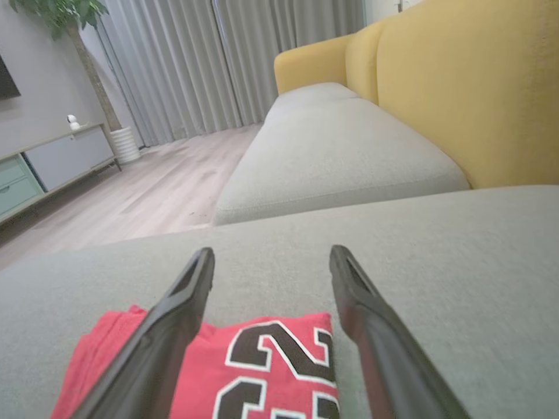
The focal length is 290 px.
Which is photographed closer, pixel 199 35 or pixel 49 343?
pixel 49 343

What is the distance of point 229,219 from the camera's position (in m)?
0.636

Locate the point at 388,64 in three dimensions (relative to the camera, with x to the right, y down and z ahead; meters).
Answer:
(0.439, -0.587, 1.218)

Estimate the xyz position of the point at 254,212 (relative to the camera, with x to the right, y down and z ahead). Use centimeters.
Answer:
(-5.4, 0.6, 61.9)

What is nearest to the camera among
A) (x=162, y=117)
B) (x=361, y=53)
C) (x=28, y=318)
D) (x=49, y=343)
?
(x=49, y=343)

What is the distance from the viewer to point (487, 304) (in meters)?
0.232

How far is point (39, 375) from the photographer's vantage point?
0.249 meters

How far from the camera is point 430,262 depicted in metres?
0.289

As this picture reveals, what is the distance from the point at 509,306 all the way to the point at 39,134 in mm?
3322

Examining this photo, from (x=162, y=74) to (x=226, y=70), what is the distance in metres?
0.814

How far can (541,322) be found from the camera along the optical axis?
0.689 ft

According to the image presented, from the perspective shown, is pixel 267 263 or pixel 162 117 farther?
pixel 162 117

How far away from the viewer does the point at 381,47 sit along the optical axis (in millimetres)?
1340

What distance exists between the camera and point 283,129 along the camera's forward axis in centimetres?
110.3

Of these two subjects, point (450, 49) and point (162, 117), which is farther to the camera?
point (162, 117)

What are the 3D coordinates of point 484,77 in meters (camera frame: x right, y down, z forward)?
(0.370, -0.239, 0.539)

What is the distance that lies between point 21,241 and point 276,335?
7.439ft

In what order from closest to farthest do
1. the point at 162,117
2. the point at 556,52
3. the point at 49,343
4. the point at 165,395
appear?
the point at 165,395, the point at 49,343, the point at 556,52, the point at 162,117

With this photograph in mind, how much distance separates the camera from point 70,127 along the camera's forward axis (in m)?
2.584

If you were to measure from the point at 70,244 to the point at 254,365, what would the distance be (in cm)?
175.9

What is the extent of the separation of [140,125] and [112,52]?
2.912 ft

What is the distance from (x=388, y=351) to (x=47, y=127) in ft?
11.122

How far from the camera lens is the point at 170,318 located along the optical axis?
0.074m
